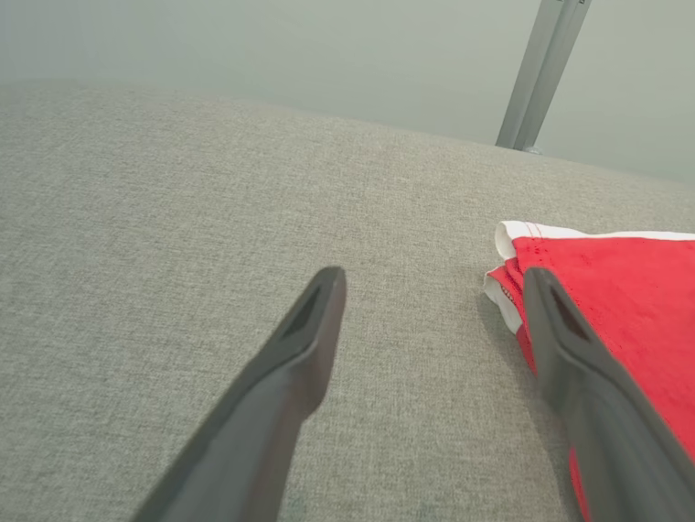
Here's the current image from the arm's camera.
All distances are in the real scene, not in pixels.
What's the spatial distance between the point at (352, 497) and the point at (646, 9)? 68.9 centimetres
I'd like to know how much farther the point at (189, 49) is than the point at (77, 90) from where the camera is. 28.2 centimetres
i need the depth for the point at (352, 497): 15.3 centimetres
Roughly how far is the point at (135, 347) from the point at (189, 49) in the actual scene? 55.9 centimetres
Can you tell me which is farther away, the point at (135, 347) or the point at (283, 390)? the point at (135, 347)
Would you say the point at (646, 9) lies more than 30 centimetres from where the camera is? yes
